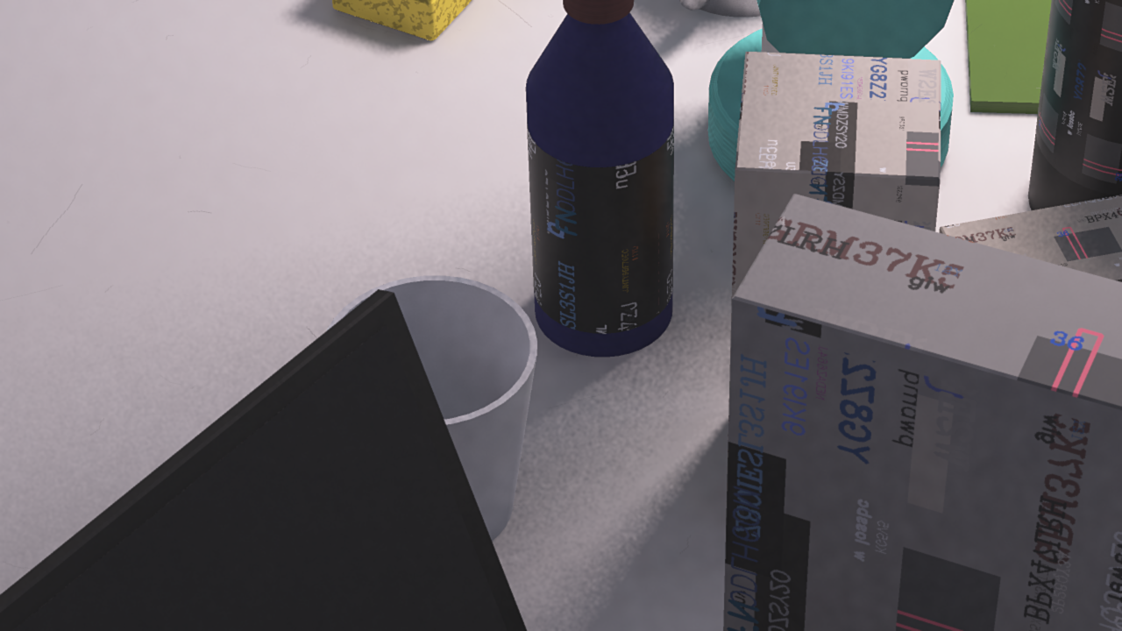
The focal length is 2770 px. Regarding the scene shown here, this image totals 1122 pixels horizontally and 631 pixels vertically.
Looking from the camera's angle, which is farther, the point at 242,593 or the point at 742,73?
the point at 742,73

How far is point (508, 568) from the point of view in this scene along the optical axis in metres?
1.175

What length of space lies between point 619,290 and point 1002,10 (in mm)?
318

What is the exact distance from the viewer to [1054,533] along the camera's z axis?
875 mm

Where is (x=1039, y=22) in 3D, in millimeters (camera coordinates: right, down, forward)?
(246, -151, 1427)

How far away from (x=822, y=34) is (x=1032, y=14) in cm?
21.0

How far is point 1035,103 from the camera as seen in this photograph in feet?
4.529

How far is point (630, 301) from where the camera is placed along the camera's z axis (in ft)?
4.086

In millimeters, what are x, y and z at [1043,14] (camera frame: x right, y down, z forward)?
(249, -156, 1432)

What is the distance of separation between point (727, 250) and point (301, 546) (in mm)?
401

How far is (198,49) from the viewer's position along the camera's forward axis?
143.9 centimetres

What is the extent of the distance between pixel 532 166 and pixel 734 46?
20.2 centimetres

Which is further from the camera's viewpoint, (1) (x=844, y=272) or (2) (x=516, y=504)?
(2) (x=516, y=504)

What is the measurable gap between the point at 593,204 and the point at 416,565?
0.802 feet

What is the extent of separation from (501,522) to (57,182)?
325 millimetres

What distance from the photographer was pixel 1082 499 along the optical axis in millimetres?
860

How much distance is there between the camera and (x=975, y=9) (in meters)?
1.437

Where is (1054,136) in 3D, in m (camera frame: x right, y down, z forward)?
(0.229, -0.083, 1.283)

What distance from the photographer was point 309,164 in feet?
4.495

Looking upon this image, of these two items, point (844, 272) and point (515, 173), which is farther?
point (515, 173)

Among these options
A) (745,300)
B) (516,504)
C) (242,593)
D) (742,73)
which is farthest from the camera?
(742,73)

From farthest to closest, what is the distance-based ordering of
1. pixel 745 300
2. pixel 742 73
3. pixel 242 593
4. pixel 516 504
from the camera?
pixel 742 73, pixel 516 504, pixel 242 593, pixel 745 300

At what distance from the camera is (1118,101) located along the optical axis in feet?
4.075
